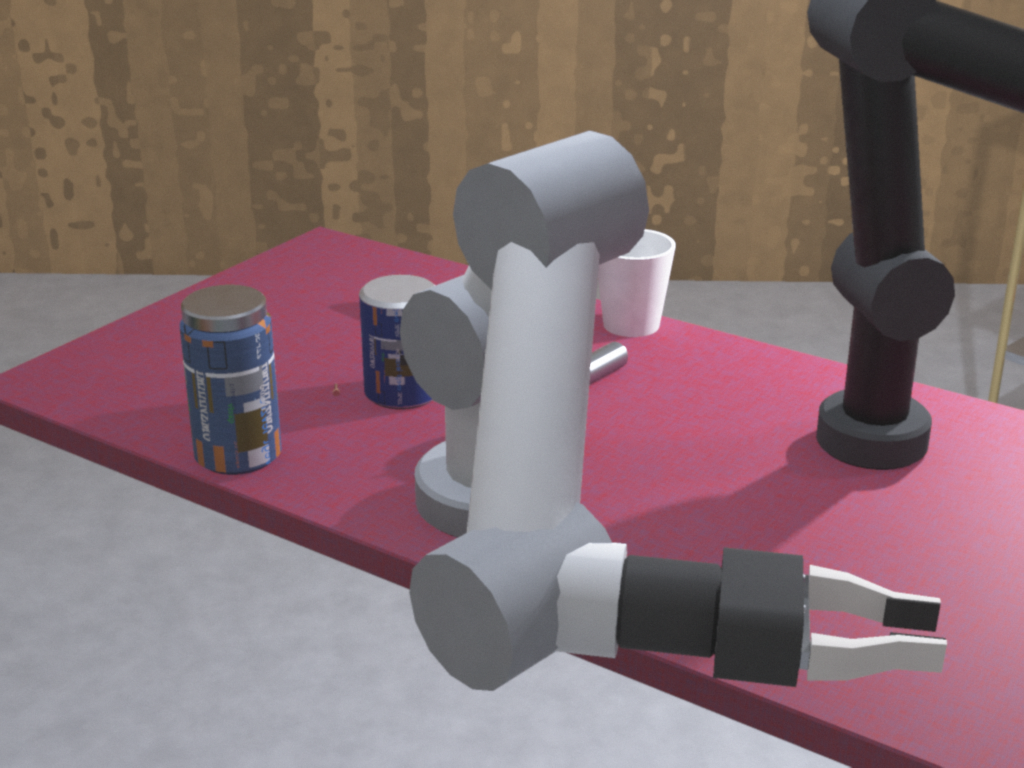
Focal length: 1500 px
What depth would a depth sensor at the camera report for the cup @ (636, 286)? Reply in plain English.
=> The range from the camera to the cup @ (636, 286) is 1.52 m.
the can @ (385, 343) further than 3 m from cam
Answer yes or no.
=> No.
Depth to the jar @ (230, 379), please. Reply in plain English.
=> The depth at the jar @ (230, 379) is 1.26 m.
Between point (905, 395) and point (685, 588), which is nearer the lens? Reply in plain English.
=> Of point (685, 588) and point (905, 395), the camera is closer to point (685, 588).
